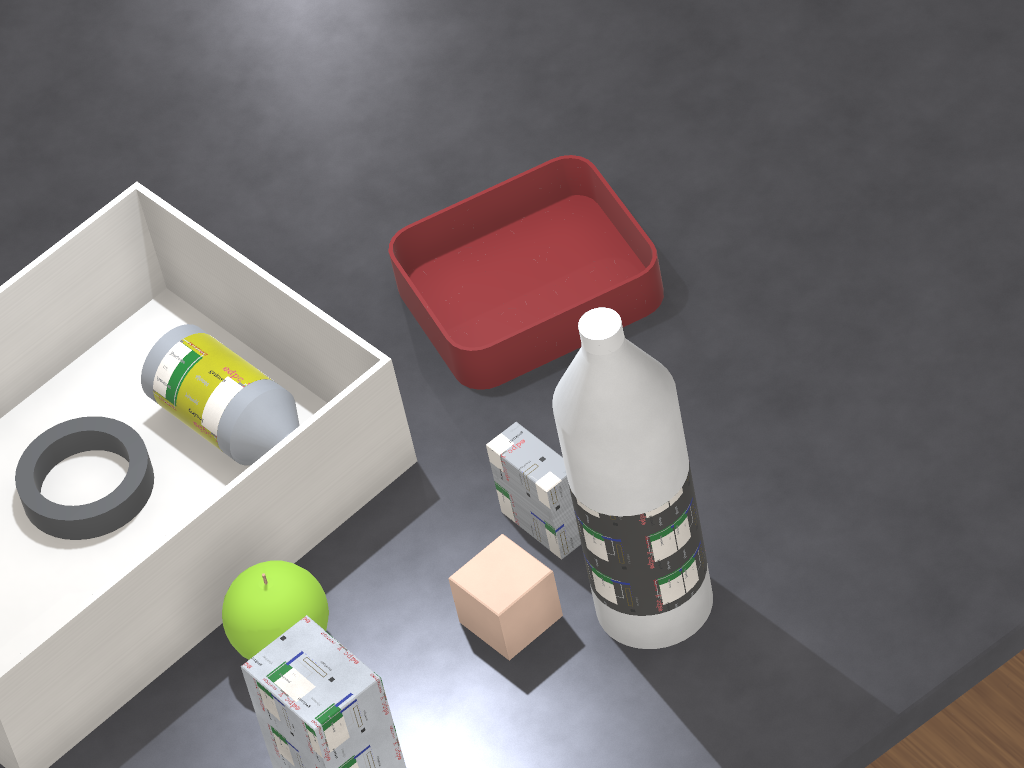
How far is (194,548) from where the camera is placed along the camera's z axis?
3.085 m

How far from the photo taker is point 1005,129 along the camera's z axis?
3.374 m

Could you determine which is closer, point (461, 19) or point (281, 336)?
point (281, 336)

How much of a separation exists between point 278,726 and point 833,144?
0.774 metres

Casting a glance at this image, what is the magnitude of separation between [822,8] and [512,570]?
0.670 m

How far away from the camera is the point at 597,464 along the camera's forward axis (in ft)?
9.597

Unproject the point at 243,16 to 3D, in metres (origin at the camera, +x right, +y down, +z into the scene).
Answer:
(-0.231, -0.316, 3.595)

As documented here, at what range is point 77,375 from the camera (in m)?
3.341

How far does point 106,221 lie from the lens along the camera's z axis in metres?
3.298

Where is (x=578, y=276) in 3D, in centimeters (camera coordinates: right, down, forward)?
(5.3, -8.6, 333.2)

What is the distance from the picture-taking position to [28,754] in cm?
306.3

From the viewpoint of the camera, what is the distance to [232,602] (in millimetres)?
3083

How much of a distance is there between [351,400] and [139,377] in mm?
265

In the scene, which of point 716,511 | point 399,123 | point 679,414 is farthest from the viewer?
point 399,123

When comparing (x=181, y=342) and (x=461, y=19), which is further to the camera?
(x=461, y=19)

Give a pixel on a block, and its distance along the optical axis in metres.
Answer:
(505, 596), 3.060 metres

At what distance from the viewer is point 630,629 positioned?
10.058 feet

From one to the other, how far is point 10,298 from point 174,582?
0.310 m
